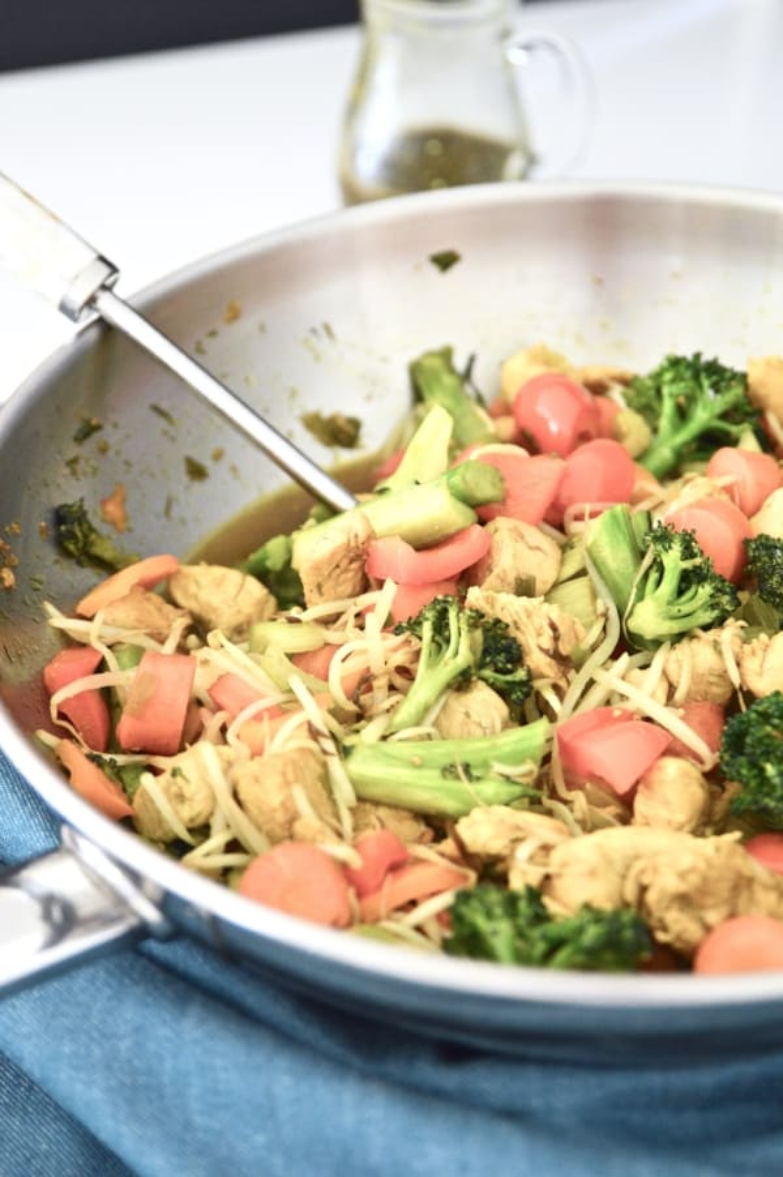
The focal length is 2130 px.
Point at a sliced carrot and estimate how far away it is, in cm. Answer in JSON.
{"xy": [426, 559], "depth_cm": 65.7}
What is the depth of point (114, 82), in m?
1.06
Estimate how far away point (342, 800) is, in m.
0.59
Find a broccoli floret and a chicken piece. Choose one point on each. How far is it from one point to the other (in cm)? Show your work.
Broccoli floret: pixel (543, 933), depth ≈ 53.2 cm
Chicken piece: pixel (534, 629), depth ≈ 62.9 cm
Offset in the image plane ≈ 7.4 cm
Depth offset = 62.9 − 53.2 = 9.7 cm
Straight-line distance = √(offset in the image plane² + depth offset²) = √(7.4² + 9.7²) = 12.2 cm
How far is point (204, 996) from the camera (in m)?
0.55
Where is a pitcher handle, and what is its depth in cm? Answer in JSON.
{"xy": [567, 89], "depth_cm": 91.5}
